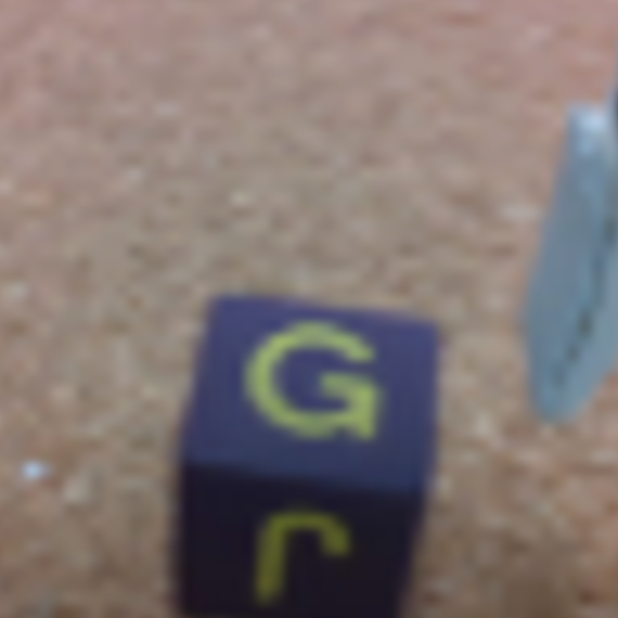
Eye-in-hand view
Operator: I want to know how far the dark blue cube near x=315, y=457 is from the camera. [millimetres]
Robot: 181 millimetres.
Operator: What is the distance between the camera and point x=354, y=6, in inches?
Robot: 12.9 inches.
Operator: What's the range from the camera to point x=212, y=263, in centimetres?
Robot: 25.7 centimetres.
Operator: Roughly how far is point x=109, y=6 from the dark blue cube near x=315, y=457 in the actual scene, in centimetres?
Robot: 17.3 centimetres.
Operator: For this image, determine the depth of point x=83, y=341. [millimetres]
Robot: 239 millimetres.
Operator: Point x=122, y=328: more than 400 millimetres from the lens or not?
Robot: No.
